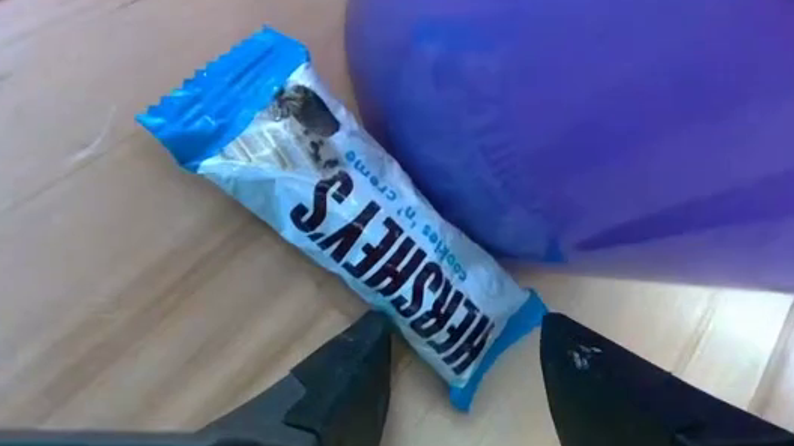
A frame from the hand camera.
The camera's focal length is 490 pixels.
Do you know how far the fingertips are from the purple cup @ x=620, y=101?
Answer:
2.5 in
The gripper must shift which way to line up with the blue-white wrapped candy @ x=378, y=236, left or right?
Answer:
left
